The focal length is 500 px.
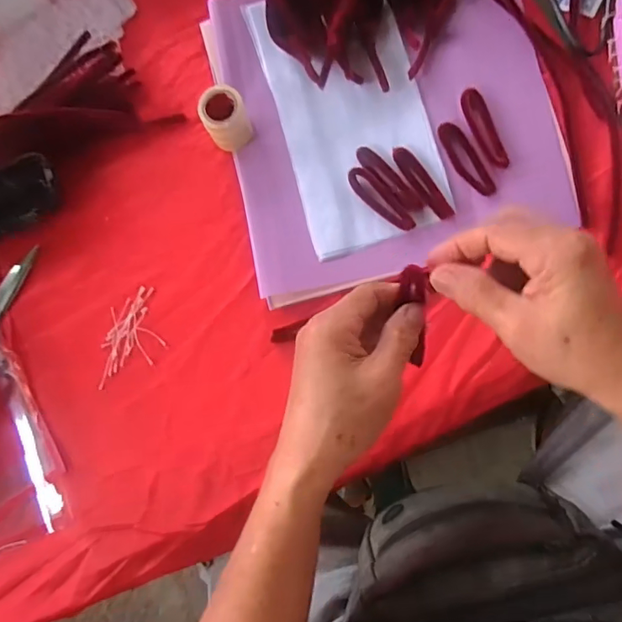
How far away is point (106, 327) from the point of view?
1.496 feet

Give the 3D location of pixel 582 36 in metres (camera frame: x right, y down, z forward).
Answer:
(0.220, -0.217, 0.418)

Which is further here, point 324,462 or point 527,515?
point 527,515

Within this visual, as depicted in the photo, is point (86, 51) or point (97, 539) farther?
point (86, 51)

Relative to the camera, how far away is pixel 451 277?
0.28m

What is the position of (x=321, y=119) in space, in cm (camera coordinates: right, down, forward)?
(1.1, -16.0, 45.3)

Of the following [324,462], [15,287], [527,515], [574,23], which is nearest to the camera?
[324,462]

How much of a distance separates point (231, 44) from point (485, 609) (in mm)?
495

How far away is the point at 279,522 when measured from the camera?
25.5 cm

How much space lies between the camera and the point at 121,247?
47.3 centimetres

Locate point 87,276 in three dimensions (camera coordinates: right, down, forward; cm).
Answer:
(-19.8, -2.6, 47.3)

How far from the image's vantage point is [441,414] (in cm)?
38.4

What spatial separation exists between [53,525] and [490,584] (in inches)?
14.12

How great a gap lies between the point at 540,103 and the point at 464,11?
10.2 cm

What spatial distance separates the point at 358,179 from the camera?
43.0 cm

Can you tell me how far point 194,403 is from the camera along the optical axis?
16.98 inches

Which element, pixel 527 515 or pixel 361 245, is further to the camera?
pixel 361 245

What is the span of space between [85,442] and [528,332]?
14.66 inches

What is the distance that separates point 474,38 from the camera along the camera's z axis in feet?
1.44

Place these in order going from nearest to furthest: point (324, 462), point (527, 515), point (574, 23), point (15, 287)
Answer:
point (324, 462) → point (527, 515) → point (574, 23) → point (15, 287)

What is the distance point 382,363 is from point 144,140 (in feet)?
1.07

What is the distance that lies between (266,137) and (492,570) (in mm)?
386

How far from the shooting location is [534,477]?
0.42 m
